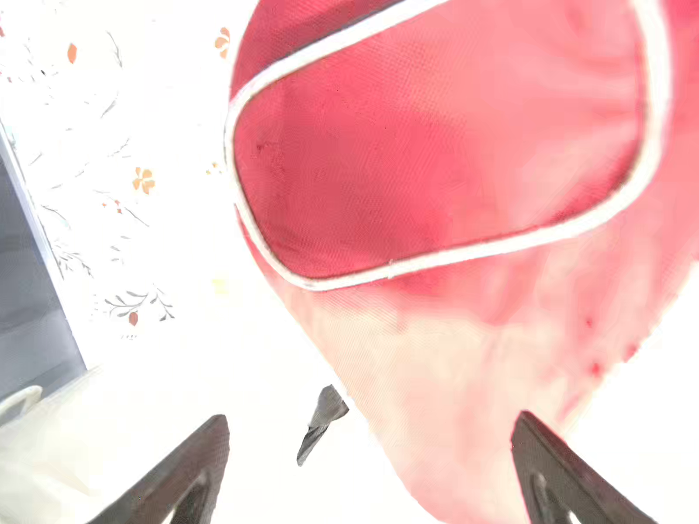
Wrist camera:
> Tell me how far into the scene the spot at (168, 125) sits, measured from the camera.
Depth: 6.8in.
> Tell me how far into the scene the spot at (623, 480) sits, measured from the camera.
Depth: 6.1in.
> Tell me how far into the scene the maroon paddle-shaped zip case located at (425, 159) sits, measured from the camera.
Depth: 4.4in.
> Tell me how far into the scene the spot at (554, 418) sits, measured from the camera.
Depth: 5.4in.
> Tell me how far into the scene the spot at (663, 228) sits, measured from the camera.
Depth: 4.0in.
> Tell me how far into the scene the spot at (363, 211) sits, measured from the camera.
Depth: 4.8in.
